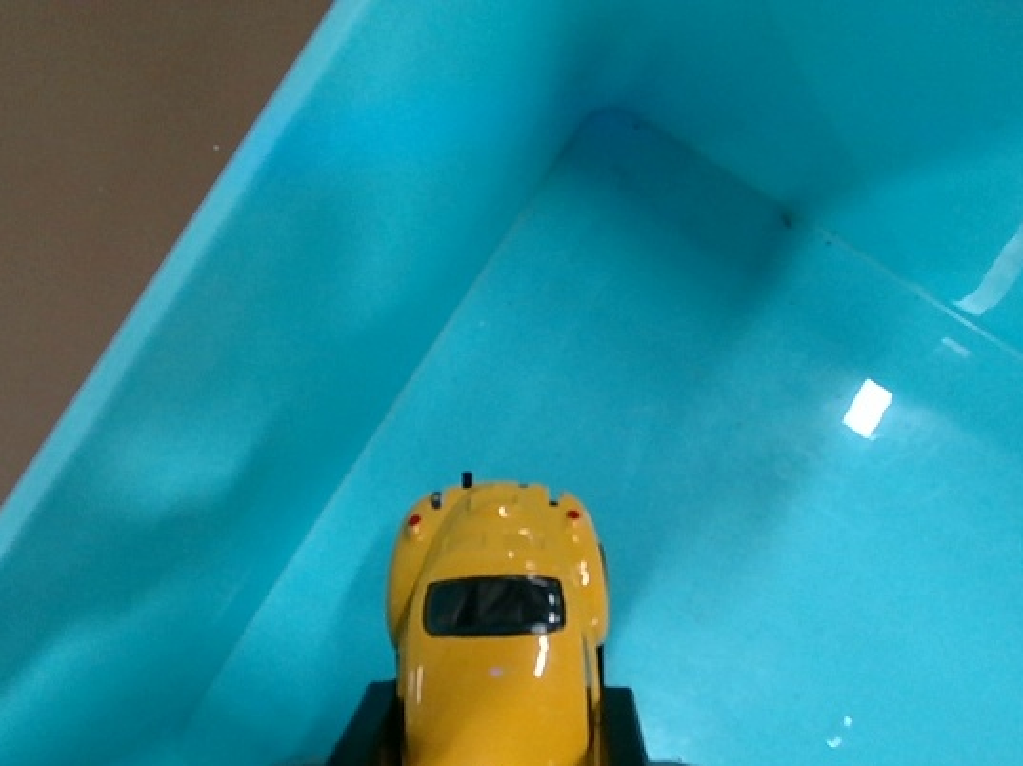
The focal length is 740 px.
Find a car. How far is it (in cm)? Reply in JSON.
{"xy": [500, 576], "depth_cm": 14.4}
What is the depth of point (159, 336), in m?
0.104
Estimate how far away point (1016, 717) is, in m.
0.193
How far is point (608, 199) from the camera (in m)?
0.204
